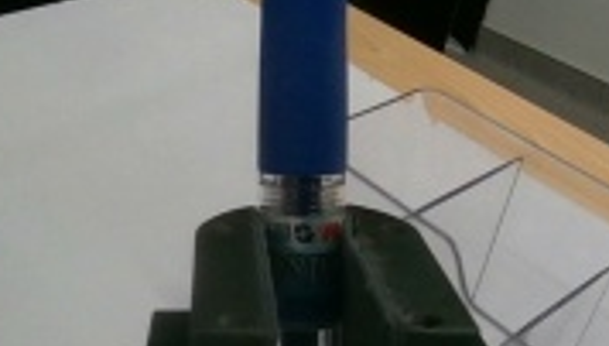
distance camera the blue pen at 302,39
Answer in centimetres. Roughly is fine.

About 10cm from the camera.

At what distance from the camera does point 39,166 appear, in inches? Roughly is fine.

Roughly 15in.

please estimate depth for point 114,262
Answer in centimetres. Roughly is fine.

32cm from the camera.

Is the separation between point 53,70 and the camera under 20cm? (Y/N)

N.

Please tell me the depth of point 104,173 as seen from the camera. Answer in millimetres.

Point 104,173 sits about 378mm away.

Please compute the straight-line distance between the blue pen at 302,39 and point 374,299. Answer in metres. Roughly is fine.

The distance is about 0.03m.

